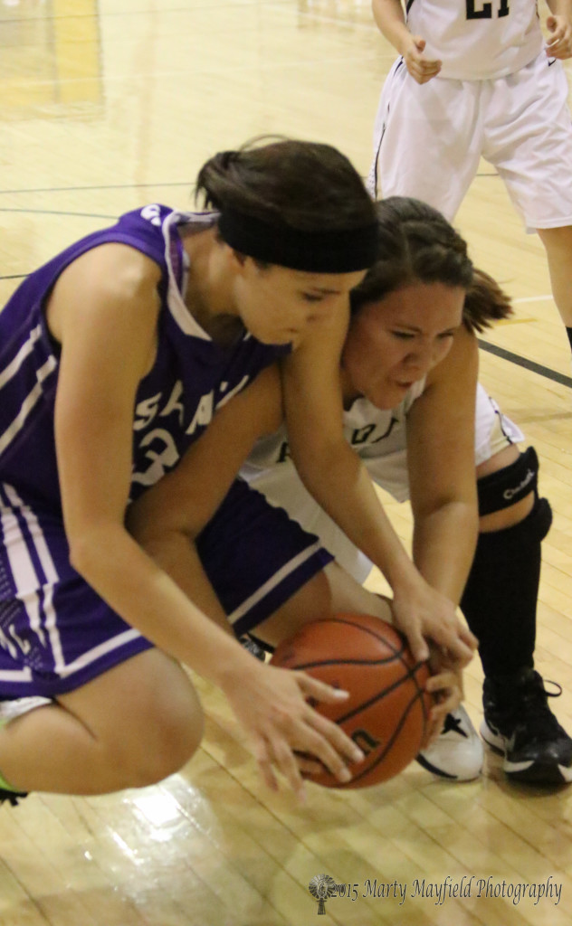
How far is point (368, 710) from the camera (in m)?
4.983
